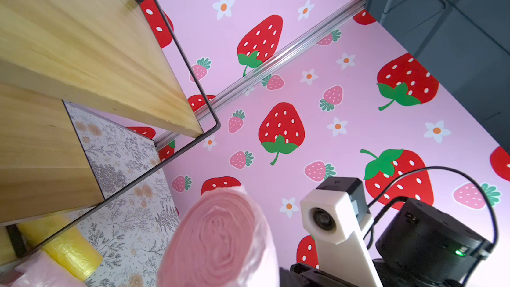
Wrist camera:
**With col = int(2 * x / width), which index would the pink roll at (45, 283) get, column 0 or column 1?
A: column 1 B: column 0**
B: column 0

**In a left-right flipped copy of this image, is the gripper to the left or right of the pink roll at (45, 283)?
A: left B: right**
A: left

